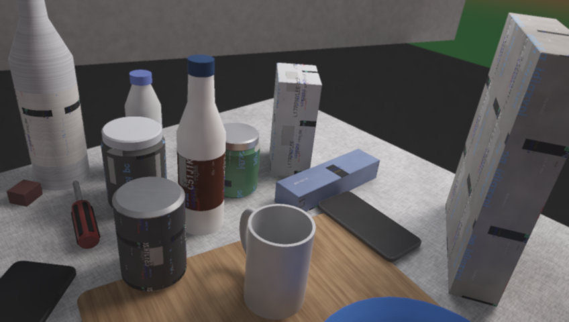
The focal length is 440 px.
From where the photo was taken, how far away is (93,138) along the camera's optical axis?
2529 millimetres

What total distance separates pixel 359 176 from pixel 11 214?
0.504m

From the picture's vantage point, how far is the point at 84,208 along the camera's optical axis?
1.882ft

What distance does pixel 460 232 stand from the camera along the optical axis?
54.7 cm

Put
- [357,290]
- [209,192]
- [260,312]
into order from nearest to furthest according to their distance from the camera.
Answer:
[260,312] → [357,290] → [209,192]

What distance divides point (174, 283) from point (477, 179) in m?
0.371

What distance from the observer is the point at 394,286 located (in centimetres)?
53.5

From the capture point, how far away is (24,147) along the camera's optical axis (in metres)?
2.373

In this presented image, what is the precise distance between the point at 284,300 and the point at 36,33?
0.442m

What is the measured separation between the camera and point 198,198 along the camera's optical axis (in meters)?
0.559

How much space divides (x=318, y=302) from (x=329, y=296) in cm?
1.6

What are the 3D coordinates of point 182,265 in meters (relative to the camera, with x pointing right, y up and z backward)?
(-0.116, -0.119, -0.503)

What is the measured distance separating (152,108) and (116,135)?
0.093 meters

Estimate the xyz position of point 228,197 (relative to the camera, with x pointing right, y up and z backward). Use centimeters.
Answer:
(-8.4, -5.5, -66.7)

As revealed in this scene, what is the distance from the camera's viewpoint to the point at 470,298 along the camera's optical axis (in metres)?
0.530

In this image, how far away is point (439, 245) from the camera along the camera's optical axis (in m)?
0.615

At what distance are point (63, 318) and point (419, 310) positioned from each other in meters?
0.378

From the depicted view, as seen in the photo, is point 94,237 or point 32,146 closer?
point 94,237

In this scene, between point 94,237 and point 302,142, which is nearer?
point 94,237

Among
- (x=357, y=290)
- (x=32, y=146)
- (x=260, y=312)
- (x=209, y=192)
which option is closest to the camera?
(x=260, y=312)

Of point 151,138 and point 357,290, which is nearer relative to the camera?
point 357,290

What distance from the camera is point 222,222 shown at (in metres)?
0.608

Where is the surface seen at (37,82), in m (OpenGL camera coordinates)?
(-0.314, 0.100, -0.564)
